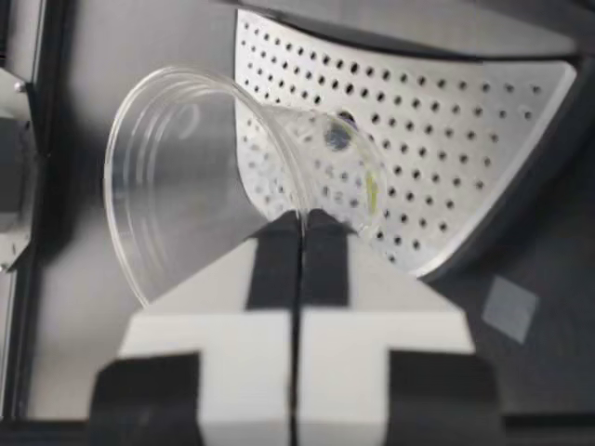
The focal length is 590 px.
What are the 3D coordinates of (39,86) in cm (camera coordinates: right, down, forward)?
(-24.6, -14.0, 57.0)

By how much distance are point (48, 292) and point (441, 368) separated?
0.594 metres

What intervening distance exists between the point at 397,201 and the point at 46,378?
1.625 feet

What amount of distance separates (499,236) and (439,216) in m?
0.025

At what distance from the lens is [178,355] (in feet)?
0.217

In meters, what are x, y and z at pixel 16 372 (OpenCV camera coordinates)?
(-0.312, 0.158, 0.661)

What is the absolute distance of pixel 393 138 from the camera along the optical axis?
0.769 feet

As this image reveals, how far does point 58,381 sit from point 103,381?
57.2 cm

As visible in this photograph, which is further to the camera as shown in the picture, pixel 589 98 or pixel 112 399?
pixel 589 98

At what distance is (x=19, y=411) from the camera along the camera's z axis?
65.6cm

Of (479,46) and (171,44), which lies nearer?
(479,46)

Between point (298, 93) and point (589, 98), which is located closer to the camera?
point (589, 98)

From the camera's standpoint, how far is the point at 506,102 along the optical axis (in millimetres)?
199

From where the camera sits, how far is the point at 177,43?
0.413 m

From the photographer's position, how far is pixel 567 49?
0.180 metres

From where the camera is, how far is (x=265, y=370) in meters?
0.063

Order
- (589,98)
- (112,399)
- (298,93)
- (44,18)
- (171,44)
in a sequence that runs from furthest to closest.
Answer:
(44,18), (171,44), (298,93), (589,98), (112,399)

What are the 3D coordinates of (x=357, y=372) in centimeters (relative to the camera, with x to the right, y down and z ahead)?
(0.7, 1.5, 6.3)

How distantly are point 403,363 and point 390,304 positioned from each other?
0.012 metres

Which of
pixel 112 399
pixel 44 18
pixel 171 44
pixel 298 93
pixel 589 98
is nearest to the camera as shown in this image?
pixel 112 399

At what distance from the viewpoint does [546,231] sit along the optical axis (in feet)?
0.731

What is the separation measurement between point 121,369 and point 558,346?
19.6 cm

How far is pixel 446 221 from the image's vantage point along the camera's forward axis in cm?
21.8
